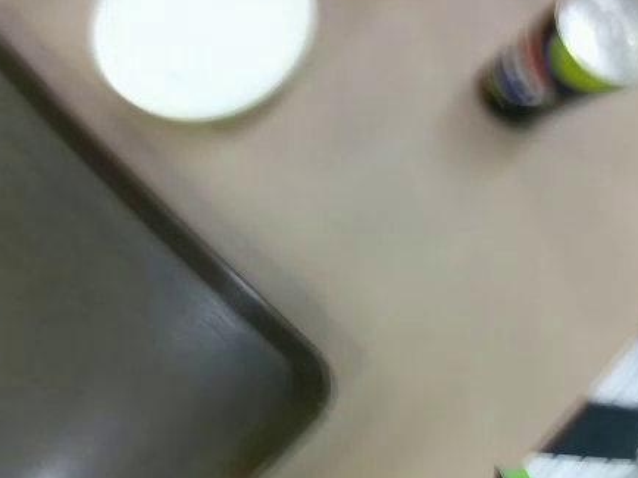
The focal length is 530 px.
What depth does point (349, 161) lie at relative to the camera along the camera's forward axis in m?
0.305

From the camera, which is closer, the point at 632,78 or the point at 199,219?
the point at 632,78

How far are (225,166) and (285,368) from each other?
12.0cm

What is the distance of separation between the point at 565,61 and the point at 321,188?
5.94 inches

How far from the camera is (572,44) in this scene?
198mm

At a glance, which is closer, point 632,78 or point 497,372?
point 632,78

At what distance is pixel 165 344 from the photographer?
0.294 meters

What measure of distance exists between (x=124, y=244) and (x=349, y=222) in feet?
0.427

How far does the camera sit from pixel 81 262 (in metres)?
0.292

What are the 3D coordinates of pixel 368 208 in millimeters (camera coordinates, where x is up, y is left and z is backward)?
(18, -28, -304)

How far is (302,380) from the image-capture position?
0.293 meters

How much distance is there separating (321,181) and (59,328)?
17.8 cm

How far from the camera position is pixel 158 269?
29.5cm

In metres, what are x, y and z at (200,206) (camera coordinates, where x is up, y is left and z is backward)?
(0.019, 0.067, -0.298)

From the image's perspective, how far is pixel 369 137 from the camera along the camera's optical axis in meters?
0.306

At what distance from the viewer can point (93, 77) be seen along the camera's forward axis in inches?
11.69

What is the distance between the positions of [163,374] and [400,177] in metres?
0.179

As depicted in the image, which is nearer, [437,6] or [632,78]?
[632,78]

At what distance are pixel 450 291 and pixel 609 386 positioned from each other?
28.7 centimetres

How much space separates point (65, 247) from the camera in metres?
0.292

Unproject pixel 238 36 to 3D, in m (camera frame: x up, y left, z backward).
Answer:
(0.105, 0.041, -0.259)
